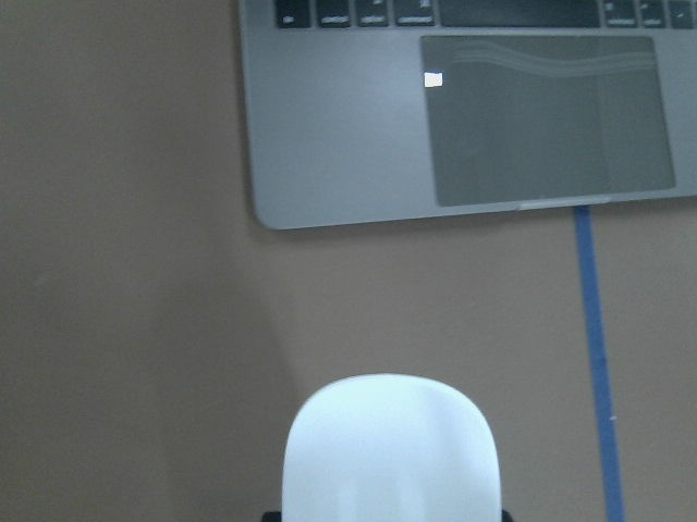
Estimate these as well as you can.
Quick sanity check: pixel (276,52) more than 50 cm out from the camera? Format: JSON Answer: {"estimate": false}
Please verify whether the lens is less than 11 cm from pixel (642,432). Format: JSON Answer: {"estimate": false}
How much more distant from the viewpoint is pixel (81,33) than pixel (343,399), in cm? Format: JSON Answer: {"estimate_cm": 8.6}
